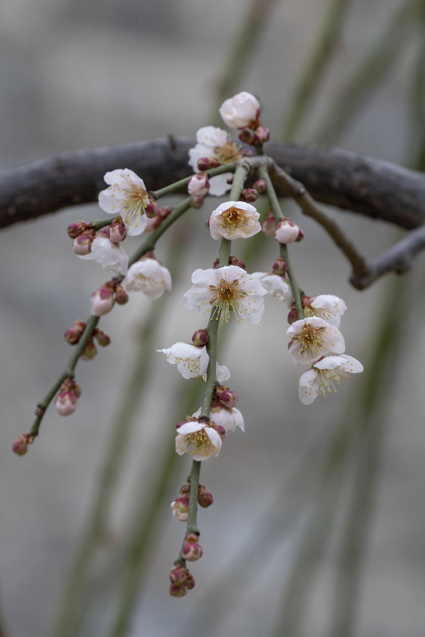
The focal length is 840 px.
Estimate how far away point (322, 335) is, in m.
0.253
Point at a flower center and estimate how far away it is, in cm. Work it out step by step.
Position in the image: (226, 299)
Edge pixels: (222, 322), (234, 279)
Size in the image = √((234 - 222)² + (322 - 279)²) = 45 px
Real size ≈ 1.4 cm
Depth = focal length · real size / size in the image = 840 · 1.4 / 45 = 26.1 cm
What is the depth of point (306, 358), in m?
0.253
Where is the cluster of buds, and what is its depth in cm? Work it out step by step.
Position in the image: (184, 501)
Edge pixels: (173, 511), (208, 491)
Size in the image = √((208 - 173)² + (511 - 491)²) = 40 px
Real size ≈ 1.1 cm
Depth = focal length · real size / size in the image = 840 · 1.1 / 40 = 23.1 cm
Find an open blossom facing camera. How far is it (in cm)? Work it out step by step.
Position in the image: (226, 294)
Edge pixels: (190, 288), (263, 300)
Size in the image = √((263 - 190)² + (300 - 288)²) = 74 px
Real size ≈ 2.2 cm
Depth = focal length · real size / size in the image = 840 · 2.2 / 74 = 25.0 cm
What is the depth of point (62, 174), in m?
0.357
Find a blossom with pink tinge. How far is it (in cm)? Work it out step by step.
Position in the image: (241, 111)
Edge pixels: (220, 113), (260, 108)
Size in the image = √((260 - 220)² + (113 - 108)²) = 40 px
Real size ≈ 1.4 cm
Depth = focal length · real size / size in the image = 840 · 1.4 / 40 = 29.4 cm
